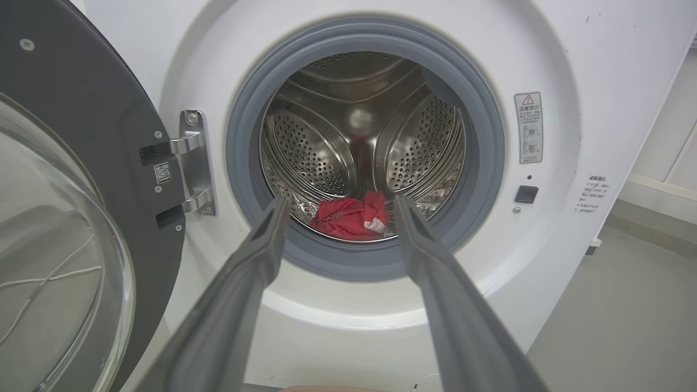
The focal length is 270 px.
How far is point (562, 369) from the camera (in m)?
0.615
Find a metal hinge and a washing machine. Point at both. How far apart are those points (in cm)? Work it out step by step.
Metal hinge: at (187, 146), depth ≈ 30.9 cm
Washing machine: at (472, 106), depth ≈ 29.4 cm
Difference across the image ≈ 32.7 cm
Depth difference = 30.9 - 29.4 = 1.5 cm
Straight-line distance = √(difference across the image² + depth difference²) = √(32.7² + 1.5²) = 32.7 cm
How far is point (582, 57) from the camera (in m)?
0.250
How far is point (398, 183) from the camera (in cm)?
77.6
